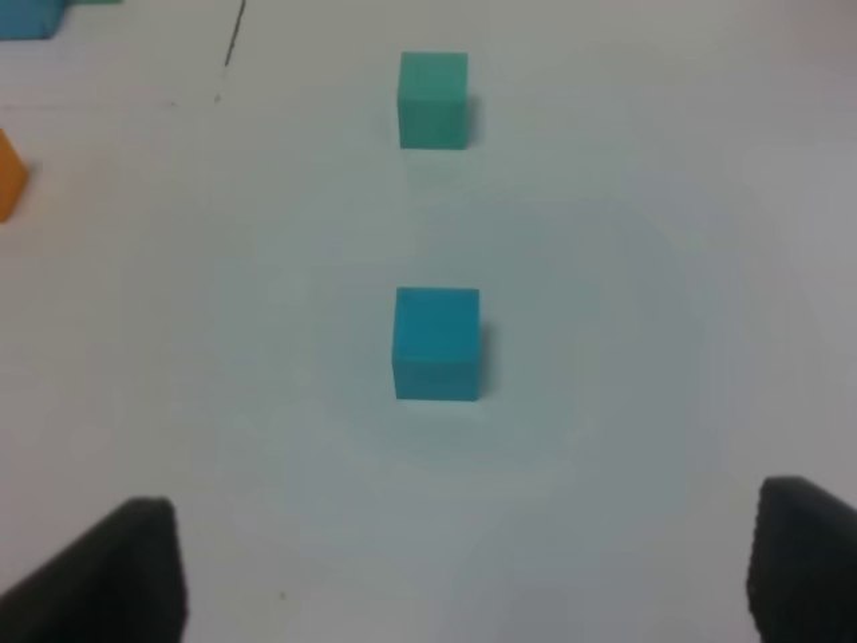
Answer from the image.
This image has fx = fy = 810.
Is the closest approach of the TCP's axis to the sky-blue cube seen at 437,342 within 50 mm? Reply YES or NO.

NO

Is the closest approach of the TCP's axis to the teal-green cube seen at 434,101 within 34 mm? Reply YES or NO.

YES

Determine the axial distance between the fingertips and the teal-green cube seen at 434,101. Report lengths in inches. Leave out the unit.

15.3

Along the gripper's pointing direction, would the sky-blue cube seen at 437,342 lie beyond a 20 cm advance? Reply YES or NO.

YES

